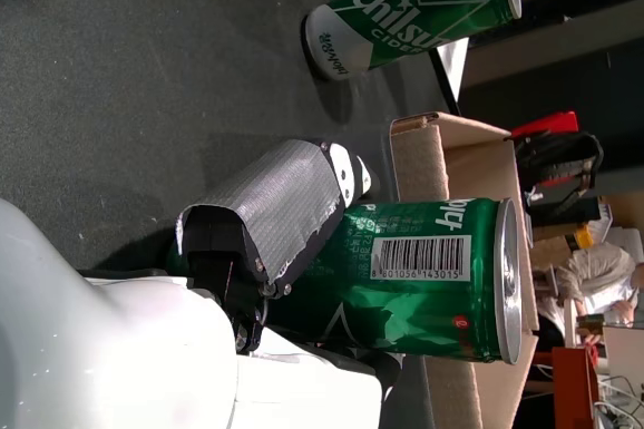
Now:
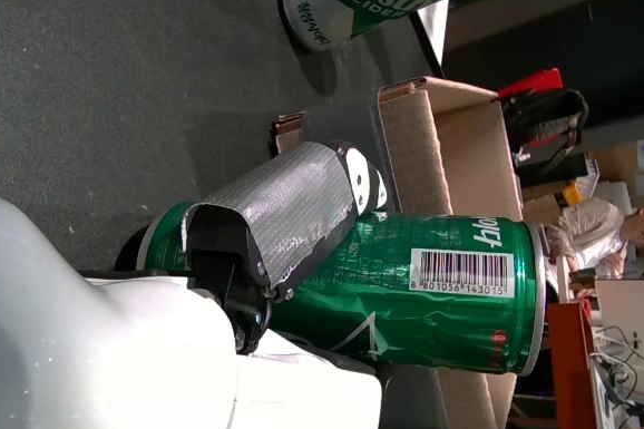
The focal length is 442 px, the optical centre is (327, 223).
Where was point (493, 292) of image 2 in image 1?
moved
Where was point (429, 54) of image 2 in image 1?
[446, 90]
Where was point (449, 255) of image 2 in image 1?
moved
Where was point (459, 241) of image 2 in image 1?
moved
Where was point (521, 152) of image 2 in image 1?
[534, 191]
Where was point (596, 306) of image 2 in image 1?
[603, 354]
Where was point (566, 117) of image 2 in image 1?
[580, 160]
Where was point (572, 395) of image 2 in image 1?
out of view
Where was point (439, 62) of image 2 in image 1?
[455, 99]
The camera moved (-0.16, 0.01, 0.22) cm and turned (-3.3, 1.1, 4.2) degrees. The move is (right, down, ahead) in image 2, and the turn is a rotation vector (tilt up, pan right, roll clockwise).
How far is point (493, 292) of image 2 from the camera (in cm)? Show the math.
Same point in image 1: it moved, so can't triangulate
Estimated depth ≈ 12.8 cm
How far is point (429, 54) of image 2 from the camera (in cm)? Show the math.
Same point in image 1: (446, 90)
Lens distortion: small
Corrected for the turn = (446, 90) rotated by (3.3, -1.1, -4.2) degrees = (428, 54)
Parallax in x = 428 − 429 = -1 px, too small to triangulate
Estimated depth ≈ 54.4 cm
